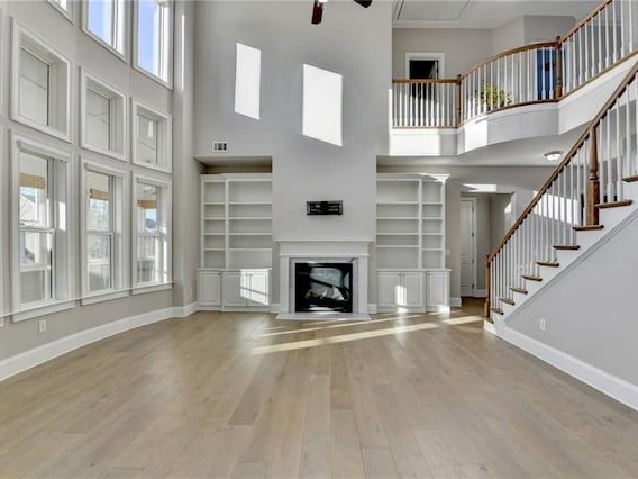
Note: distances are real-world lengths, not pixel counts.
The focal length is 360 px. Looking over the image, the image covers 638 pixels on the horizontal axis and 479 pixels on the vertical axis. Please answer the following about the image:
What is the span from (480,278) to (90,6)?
8.73m

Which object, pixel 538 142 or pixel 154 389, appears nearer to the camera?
pixel 154 389

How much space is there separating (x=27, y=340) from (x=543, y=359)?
5.29m

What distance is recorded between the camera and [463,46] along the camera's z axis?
784 cm

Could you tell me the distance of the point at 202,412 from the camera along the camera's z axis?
8.71 feet

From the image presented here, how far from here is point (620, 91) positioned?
2.90 metres

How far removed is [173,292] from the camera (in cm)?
626

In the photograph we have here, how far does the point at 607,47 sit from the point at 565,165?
5.95 feet

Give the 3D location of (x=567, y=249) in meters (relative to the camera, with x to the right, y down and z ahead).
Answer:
(2.42, 0.09, 3.39)

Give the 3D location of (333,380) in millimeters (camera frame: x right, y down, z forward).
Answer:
(132, 1277, 3265)

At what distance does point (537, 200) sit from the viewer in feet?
13.4

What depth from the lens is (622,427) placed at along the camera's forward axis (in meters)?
2.31

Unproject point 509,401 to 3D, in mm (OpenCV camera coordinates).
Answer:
(1484, 1263, 2743)

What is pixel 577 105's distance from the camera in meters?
4.80

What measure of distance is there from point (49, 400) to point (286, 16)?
662 centimetres

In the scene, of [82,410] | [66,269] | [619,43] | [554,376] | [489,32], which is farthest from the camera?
[489,32]

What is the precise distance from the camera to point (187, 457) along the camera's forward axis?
6.85ft

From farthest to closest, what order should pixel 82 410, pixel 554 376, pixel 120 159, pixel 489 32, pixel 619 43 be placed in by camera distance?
pixel 489 32 > pixel 619 43 > pixel 120 159 > pixel 554 376 > pixel 82 410

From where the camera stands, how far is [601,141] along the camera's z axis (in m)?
3.18

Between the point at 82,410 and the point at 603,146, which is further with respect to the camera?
the point at 603,146

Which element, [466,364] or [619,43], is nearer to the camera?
[466,364]

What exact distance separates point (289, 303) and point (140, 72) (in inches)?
170

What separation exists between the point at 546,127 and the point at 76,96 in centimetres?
635
